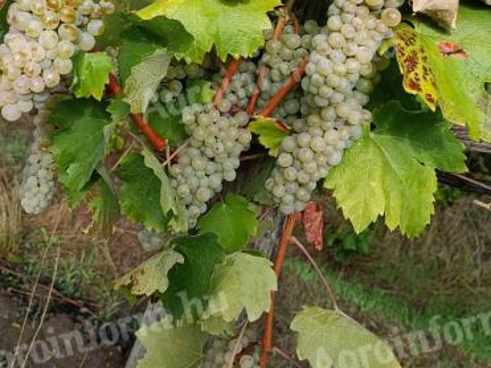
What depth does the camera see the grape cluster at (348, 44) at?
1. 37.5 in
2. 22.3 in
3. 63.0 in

1

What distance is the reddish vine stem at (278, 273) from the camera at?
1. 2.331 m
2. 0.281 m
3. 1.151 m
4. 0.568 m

3

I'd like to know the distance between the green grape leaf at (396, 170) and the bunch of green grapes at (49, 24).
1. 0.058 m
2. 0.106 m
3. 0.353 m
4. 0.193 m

3

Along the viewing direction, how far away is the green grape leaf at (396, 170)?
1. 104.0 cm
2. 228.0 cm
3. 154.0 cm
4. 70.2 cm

1

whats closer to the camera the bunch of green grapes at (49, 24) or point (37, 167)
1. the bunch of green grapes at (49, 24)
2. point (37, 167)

1

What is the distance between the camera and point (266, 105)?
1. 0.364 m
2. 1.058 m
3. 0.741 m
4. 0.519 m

2

